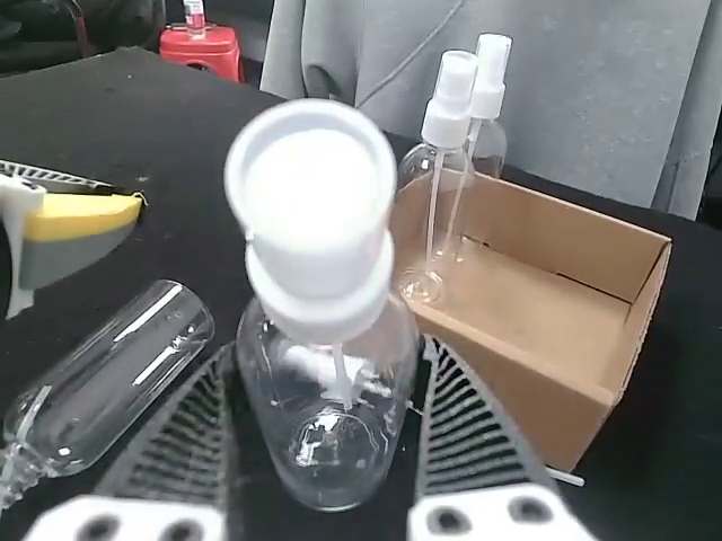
How far is the spot at <407, 225> from where the picture was taken? Roughly is fine. Answer: 30 cm
How far is the spot at <676, 417> from where the picture was taken? Roughly is fine. Answer: 26 cm
How far is the spot at <588, 503> from where the picture was taken? Roughly is fine. Answer: 22 cm
How far is the upright topped bottle at pixel <322, 395> from where the picture was taken? Roughly is fine. Answer: 11 cm
How far is the spot at <652, 108> from where the picture was taken? Roughly is fine. Answer: 54 cm
How far is the spot at <693, 245> from where the picture was taken? Roughly is fine. Answer: 37 cm
Check: the spot at <551, 469> nearer than 55 cm to camera? Yes or no? Answer: yes
How far is the spot at <693, 245> from the upright topped bottle at pixel <322, 395>? Roughly is fine. Answer: 37 cm
